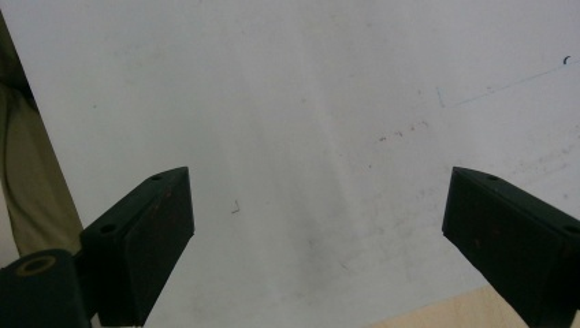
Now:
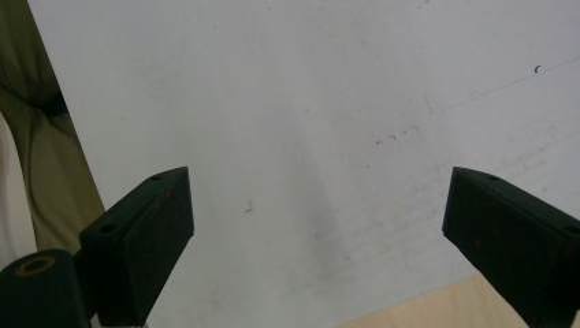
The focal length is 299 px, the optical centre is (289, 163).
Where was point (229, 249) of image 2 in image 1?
[213, 253]
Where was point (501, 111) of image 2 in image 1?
[522, 107]
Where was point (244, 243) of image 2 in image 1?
[230, 248]
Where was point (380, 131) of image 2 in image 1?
[385, 127]
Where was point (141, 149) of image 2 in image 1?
[116, 140]
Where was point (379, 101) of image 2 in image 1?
[385, 93]
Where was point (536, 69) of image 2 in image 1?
[565, 59]
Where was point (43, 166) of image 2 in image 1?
[18, 153]
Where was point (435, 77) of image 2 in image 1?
[450, 66]
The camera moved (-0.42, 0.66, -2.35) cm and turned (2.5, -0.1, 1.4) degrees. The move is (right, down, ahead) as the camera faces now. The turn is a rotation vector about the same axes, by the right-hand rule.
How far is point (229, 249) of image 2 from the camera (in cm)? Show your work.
In image 1: (213, 253)
Lens distortion: small
Corrected for the turn = (213, 253) rotated by (-2.5, 0.1, -1.4) degrees = (215, 269)
Parallax in y = 269 - 249 = 20 px
Pixels from centre = 269 - 163 = 106 px
Depth = (focal length * move down - pixels from centre * move ahead) / parallax = (299 * 0.66 - 106 * (-2.35)) / 20 = (197.34 - (-249.1)) / 20 = 446.44 / 20 = 22.3 cm
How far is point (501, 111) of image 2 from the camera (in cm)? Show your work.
In image 1: (522, 107)
Lens distortion: small
Corrected for the turn = (522, 107) rotated by (-2.5, 0.1, -1.4) degrees = (520, 115)
Parallax in x = 520 - 501 = 19 px
Pixels from centre = 520 - 289 = 231 px
Depth = (focal length * move right - pixels from centre * move ahead) / parallax = (299 * (-0.42) - 231 * (-2.35)) / 19 = (-125.58 - (-542.85)) / 19 = 417.27 / 19 = 22.0 cm
